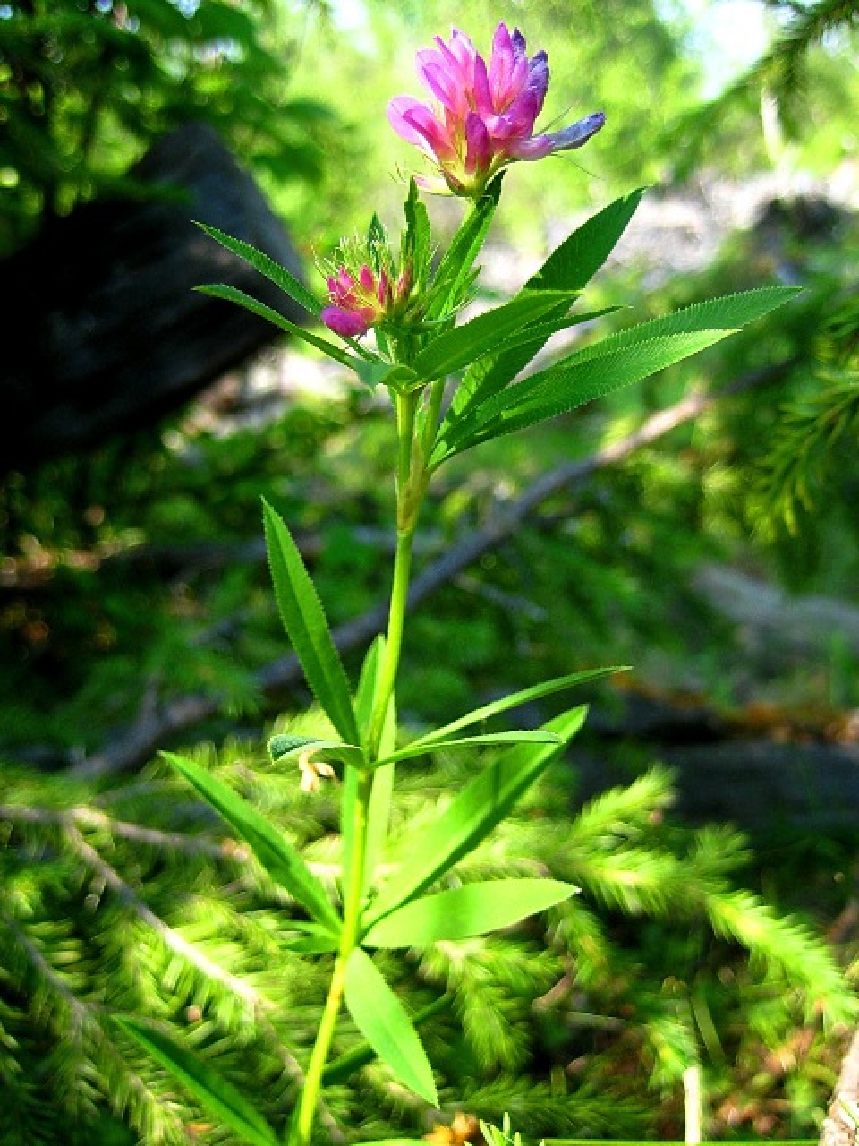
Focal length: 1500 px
real distance the sunlit leaf at column 308, row 627 to the magenta petal at column 501, row 59 ... 4in.
the magenta petal at column 501, row 59 depth ... 9in.
